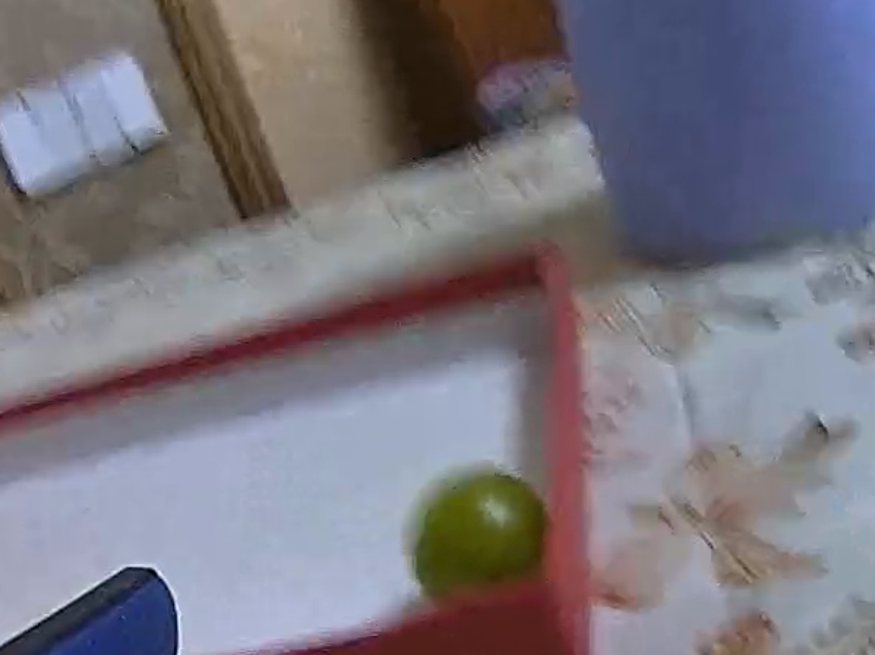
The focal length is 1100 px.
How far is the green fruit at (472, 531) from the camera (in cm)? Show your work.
Actual size ≈ 3.2 cm
Endpoints: (408, 546), (547, 514)
Apparent size = √((547 - 408)² + (546 - 514)²) = 143 px
Depth = focal length × actual size / apparent size = 1100 × 3.2 / 143 = 24.6 cm
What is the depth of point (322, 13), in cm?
128.8
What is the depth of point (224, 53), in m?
1.160
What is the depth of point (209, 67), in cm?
115.2
